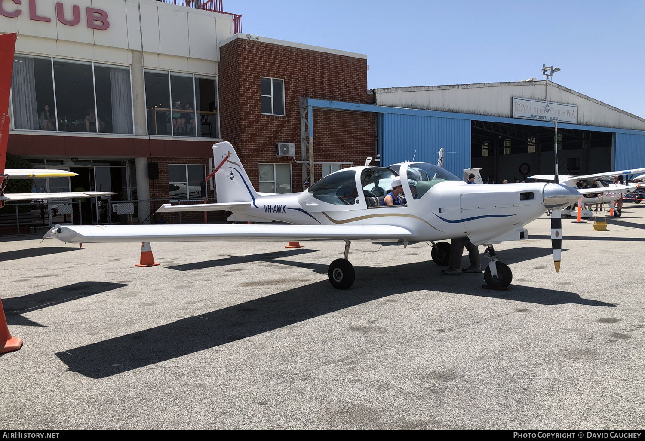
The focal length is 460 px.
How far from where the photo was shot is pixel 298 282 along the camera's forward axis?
7441 mm

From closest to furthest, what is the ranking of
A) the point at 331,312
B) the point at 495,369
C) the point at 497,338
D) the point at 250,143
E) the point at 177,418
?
the point at 177,418, the point at 495,369, the point at 497,338, the point at 331,312, the point at 250,143

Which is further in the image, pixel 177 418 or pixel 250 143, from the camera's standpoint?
pixel 250 143

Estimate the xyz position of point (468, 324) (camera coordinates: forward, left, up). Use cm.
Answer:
(494, -157, -112)

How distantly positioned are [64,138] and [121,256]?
27.3 ft

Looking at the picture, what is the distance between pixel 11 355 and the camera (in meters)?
4.32

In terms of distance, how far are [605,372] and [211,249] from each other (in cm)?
966

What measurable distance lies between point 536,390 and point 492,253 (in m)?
3.51

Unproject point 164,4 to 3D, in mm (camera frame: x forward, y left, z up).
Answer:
(17906, 6179, 8432)

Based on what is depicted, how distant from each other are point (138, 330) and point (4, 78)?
2.83 metres

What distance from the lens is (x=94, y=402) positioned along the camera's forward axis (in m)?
3.26

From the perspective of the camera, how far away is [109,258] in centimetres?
1038

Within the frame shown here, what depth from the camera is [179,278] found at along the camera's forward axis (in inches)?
310

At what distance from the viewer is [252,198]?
9.88 meters

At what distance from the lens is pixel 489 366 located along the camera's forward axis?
12.4 ft

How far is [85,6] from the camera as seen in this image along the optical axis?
16.5 meters

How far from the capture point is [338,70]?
68.0 ft

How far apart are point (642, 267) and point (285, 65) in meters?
15.3

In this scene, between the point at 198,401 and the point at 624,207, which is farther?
the point at 624,207

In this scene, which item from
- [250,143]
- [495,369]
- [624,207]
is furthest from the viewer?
[624,207]

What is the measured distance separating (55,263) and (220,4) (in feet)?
47.6

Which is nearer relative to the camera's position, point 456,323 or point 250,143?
point 456,323

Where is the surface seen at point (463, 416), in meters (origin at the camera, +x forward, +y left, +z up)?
(2.96, -0.91, -1.27)
